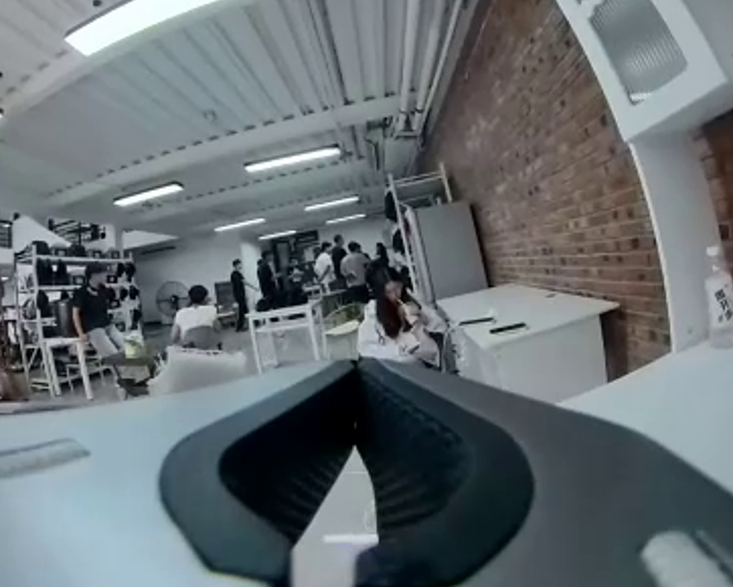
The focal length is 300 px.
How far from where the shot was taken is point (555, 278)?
149.7 centimetres

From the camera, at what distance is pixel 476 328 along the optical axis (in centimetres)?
128.5

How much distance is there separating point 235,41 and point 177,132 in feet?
4.903

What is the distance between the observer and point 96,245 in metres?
3.595

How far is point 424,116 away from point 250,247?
284.1 centimetres

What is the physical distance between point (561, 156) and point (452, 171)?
67.73 inches

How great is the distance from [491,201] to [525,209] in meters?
0.504

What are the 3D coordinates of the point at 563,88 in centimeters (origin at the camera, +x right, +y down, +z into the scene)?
(81.5, -77.2, 91.4)

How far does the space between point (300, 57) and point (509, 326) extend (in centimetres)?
238.4

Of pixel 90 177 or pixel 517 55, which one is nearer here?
pixel 517 55

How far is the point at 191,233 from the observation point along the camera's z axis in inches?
151.85

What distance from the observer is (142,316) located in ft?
13.464

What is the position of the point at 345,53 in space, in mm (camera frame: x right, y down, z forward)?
(-167, -1911, 1953)

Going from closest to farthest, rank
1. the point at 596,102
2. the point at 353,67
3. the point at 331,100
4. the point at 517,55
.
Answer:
the point at 596,102
the point at 517,55
the point at 353,67
the point at 331,100

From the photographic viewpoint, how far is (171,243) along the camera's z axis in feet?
13.188

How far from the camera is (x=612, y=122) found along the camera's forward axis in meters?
0.767

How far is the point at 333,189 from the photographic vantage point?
3.725 m

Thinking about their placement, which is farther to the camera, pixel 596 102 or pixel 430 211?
pixel 430 211

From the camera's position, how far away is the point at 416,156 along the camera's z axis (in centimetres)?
359.9

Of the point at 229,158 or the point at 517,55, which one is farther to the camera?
the point at 229,158

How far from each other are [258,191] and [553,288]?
3.420 metres

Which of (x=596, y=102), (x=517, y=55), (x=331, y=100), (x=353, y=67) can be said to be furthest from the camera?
(x=331, y=100)

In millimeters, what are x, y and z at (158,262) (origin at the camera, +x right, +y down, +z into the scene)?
(-3103, -333, 4056)
